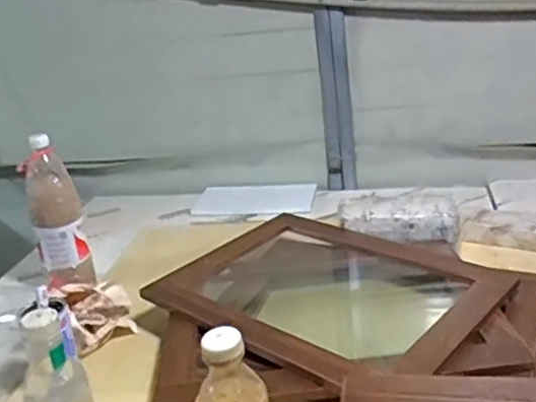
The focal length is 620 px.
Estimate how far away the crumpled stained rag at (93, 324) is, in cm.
99.4
